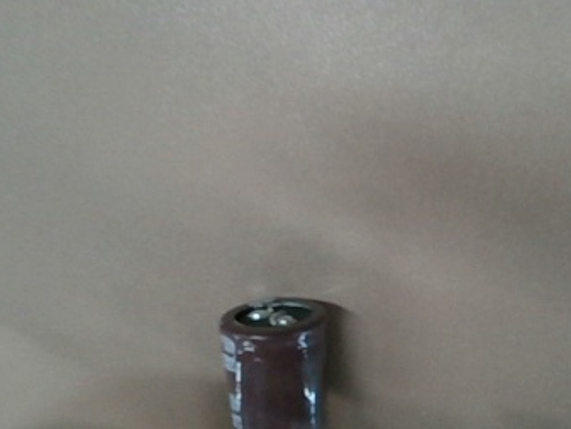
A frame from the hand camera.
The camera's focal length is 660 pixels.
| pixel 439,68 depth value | 0.170m |
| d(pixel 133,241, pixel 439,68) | 0.104m |
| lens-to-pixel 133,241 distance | 0.203m |
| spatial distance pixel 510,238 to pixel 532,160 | 0.021m |
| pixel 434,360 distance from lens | 0.185m |
